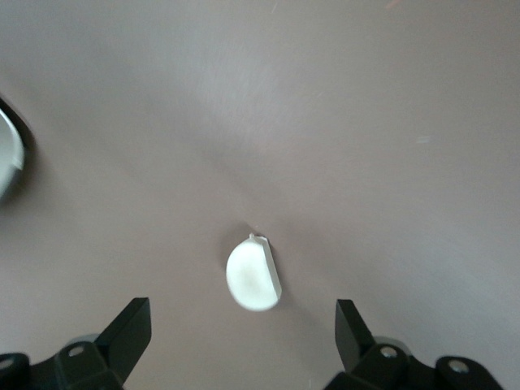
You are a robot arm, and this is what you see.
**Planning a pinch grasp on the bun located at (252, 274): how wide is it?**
roughly 4.6cm

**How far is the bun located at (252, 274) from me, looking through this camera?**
roughly 28.3cm

